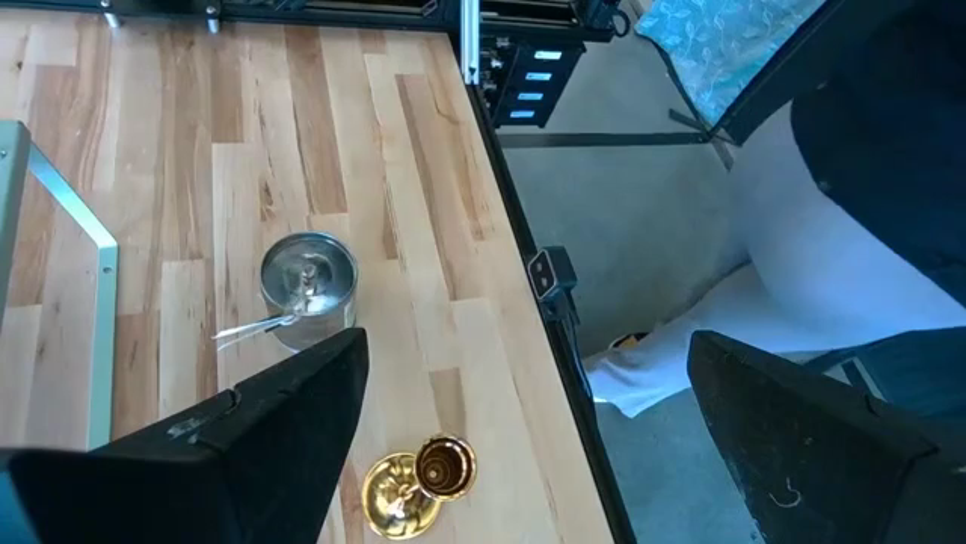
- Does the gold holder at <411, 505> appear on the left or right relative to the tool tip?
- left
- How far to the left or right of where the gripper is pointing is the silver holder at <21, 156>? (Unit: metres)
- left 0.317 m
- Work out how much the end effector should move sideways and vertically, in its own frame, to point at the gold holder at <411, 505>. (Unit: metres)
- left 0.074 m, down 0.266 m
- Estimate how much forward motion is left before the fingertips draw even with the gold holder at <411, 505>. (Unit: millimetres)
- 223 mm
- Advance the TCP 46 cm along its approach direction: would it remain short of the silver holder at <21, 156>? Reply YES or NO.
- NO
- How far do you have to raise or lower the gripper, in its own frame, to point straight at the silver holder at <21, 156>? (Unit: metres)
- up 0.020 m
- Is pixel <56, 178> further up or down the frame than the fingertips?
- up
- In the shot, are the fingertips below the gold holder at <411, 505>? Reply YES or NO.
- NO
